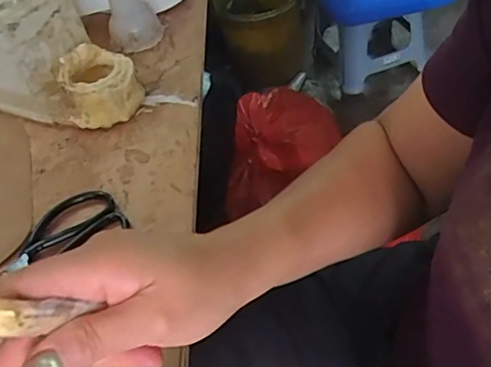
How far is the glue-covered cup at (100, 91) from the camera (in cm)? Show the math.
Opposite edges: (59, 85), (141, 85)
Actual size ~ 9.4 cm
Size in pixels = 141 - 59 = 82 px
Focal length ~ 520 px
Distance from the camera = focal length * actual size / size in pixels = 520 * 9.4 / 82 = 59.6 cm
